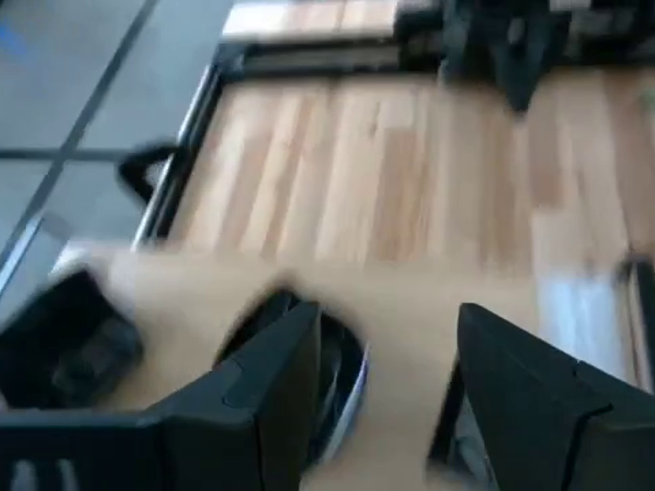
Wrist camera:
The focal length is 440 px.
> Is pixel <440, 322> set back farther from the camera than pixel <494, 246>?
No
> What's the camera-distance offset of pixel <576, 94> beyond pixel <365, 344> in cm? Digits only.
26.8
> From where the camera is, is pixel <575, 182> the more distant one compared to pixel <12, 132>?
No
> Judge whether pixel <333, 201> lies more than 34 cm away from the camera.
Yes
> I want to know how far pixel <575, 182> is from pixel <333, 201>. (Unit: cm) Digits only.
27.1
